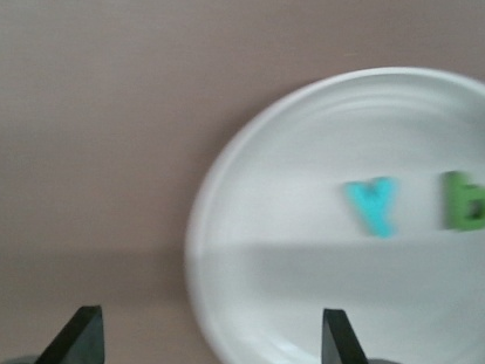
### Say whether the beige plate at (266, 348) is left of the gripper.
no

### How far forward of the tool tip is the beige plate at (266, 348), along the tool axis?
The beige plate at (266, 348) is 9cm ahead.

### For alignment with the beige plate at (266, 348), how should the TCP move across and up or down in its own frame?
Go 2cm to the right and 6cm down.

